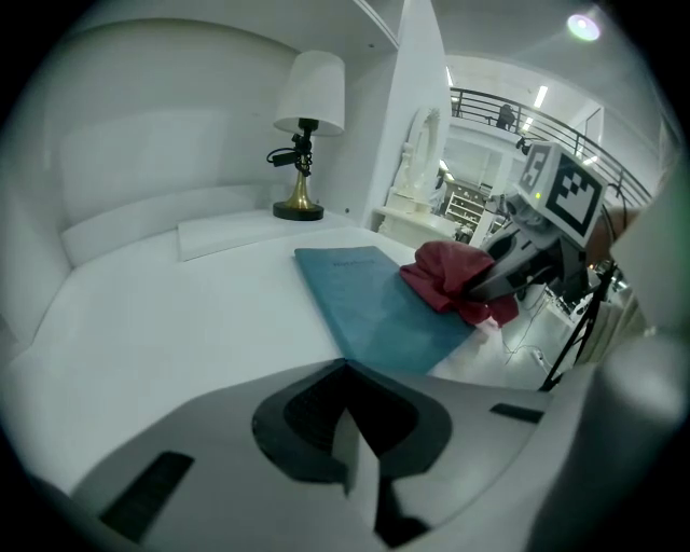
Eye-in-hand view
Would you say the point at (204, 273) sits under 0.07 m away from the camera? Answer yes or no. No
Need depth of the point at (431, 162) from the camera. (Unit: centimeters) 114.2 cm
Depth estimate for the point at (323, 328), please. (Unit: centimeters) 13.9 cm
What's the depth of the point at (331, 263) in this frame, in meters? 0.219 m
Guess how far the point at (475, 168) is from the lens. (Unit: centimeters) 313.8 cm
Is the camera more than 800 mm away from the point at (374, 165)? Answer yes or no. No
